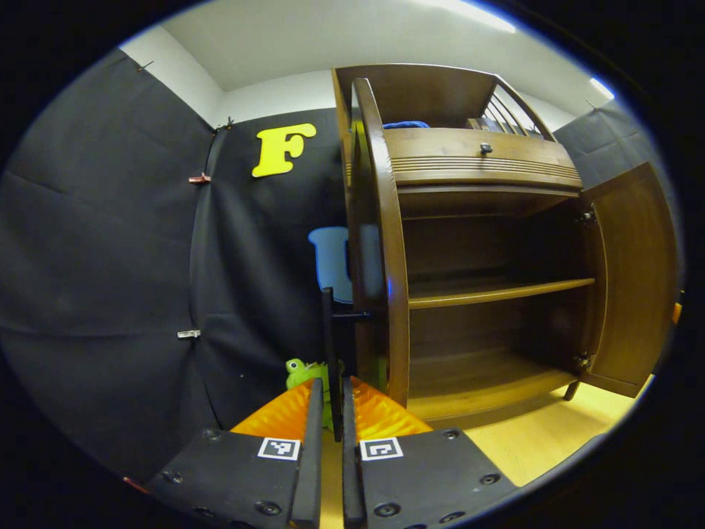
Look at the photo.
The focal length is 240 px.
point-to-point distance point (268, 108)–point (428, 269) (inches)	49.0
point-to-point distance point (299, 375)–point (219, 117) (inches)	56.6
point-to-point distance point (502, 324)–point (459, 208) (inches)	20.4
